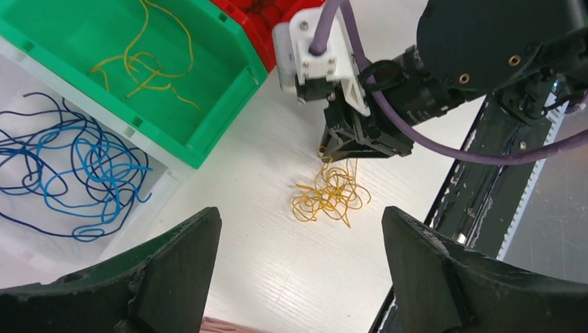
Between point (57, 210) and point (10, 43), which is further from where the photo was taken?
point (57, 210)

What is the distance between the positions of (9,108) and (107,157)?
0.294 feet

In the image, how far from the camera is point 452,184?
16.51 inches

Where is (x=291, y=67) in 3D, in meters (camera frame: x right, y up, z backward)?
(-0.001, 0.059, -0.197)

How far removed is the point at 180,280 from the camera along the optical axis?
0.328 feet

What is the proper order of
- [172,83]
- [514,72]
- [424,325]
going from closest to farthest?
1. [424,325]
2. [514,72]
3. [172,83]

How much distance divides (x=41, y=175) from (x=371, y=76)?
0.297 m

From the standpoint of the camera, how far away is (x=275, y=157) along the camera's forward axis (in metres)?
0.364

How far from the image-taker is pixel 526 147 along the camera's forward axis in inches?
17.56

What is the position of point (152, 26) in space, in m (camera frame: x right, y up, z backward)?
(-0.143, 0.141, -0.336)

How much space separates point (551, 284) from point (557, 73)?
0.176 metres

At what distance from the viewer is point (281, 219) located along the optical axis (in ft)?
1.187

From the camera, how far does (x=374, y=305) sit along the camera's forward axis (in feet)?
1.263

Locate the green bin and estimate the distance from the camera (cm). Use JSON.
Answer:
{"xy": [206, 139], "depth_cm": 30.8}

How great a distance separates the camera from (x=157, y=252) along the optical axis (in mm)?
92

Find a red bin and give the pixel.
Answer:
(259, 3)

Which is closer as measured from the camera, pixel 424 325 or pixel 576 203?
pixel 424 325

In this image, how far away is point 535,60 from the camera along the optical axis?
168mm

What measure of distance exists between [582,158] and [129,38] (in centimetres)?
63.0
